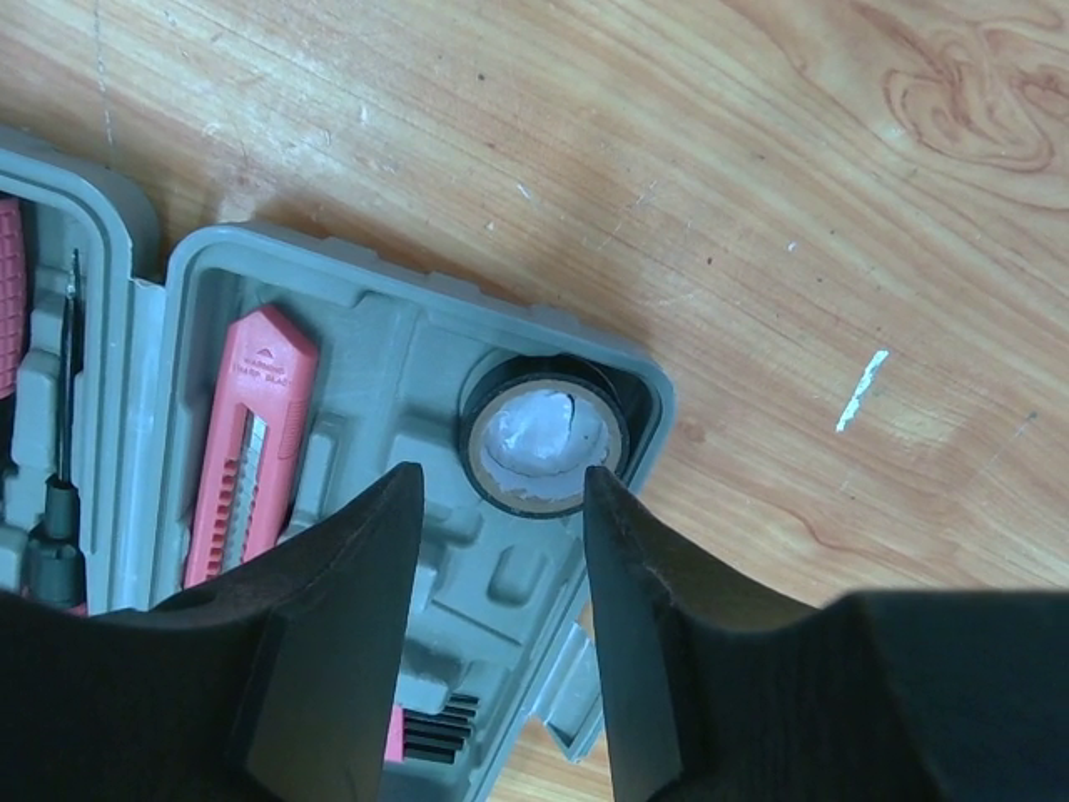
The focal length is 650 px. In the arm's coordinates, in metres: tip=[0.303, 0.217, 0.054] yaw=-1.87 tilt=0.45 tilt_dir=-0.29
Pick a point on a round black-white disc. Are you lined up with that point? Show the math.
Round black-white disc: pixel (545, 438)
Spot straight below the gripper: (505, 436)
Gap right in the picture ≈ 0.011 m
Gap up in the picture ≈ -0.002 m
Picture right, in the arm's axes = (cos(yaw), sin(yaw)) = (cos(-1.87), sin(-1.87)) = (-0.295, -0.956)
Picture up, in the arm's axes = (-sin(yaw), cos(yaw)) = (0.956, -0.295)
Move = gap right · picture right + gap up · picture up = 0.011 · (-0.295, -0.956) + (-0.002) · (0.956, -0.295) = (-0.005, -0.010) m
New position = tip + move = (0.303, 0.217) + (-0.005, -0.010) = (0.298, 0.207) m
Length of the move = √((-0.005)² + (-0.010)²) = 0.011 m
Lined up (within 0.02 m)? 0.011 < 0.02, so yes
